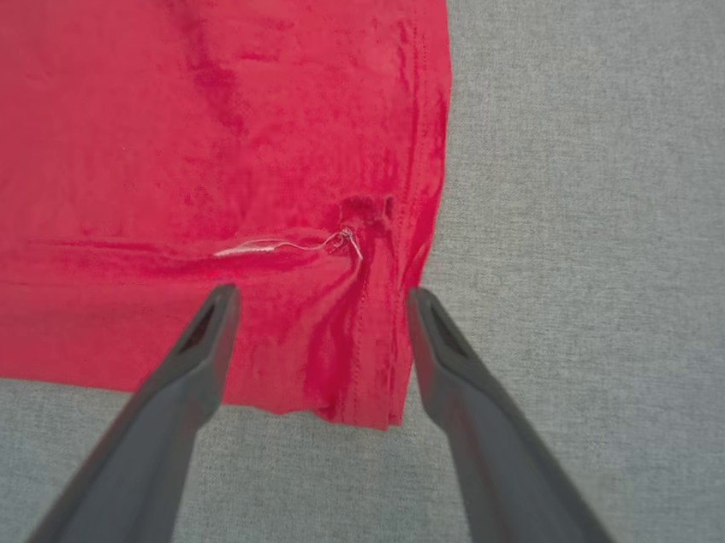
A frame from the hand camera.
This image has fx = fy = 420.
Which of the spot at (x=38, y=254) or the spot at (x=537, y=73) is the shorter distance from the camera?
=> the spot at (x=38, y=254)
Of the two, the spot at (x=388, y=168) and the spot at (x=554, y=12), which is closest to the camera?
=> the spot at (x=388, y=168)
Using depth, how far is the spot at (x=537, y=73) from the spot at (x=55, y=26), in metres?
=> about 0.249 m
